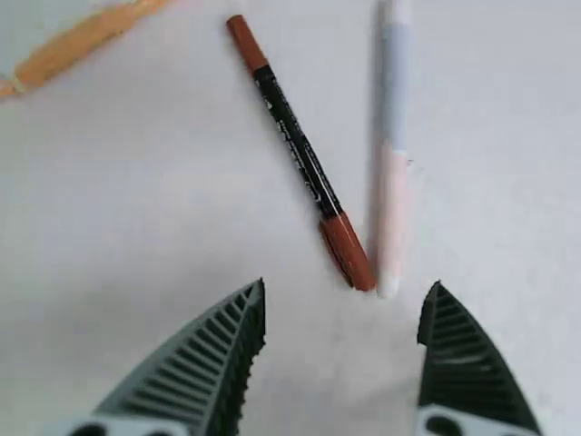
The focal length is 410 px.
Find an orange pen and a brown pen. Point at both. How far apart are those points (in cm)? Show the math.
Orange pen: at (78, 44), depth ~ 17.5 cm
Brown pen: at (300, 154), depth ~ 19.1 cm
Offset in the image plane ~ 10.4 cm
Depth offset = 19.1 - 17.5 = 1.6 cm
Total distance = sqrt(offset in the image plane**2 + depth offset**2) = sqrt(10.4**2 + 1.6**2) = 10.5 cm
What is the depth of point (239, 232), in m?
0.199
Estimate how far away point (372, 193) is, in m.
0.204
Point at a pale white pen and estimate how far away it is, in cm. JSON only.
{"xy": [390, 163], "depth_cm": 20.0}
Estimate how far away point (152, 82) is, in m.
0.187
